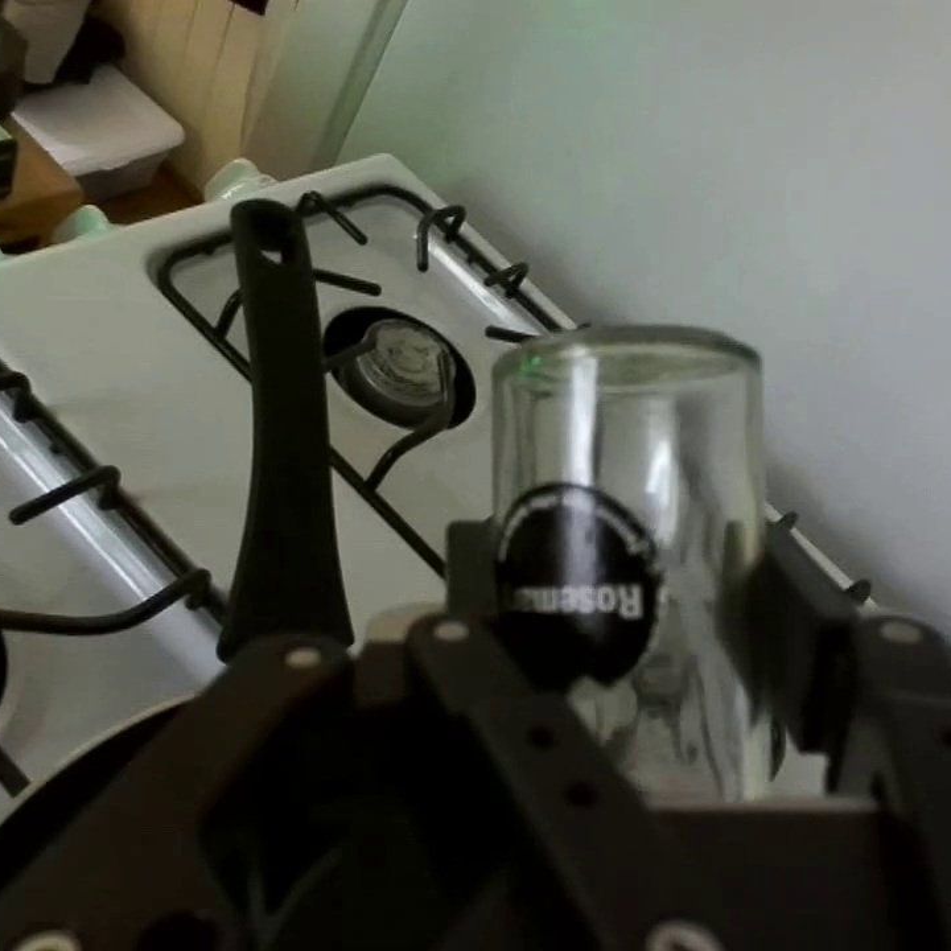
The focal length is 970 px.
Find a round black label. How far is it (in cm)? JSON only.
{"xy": [576, 550], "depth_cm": 14.5}
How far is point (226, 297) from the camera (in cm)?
52.4
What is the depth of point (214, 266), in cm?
53.5
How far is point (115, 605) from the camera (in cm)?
39.5
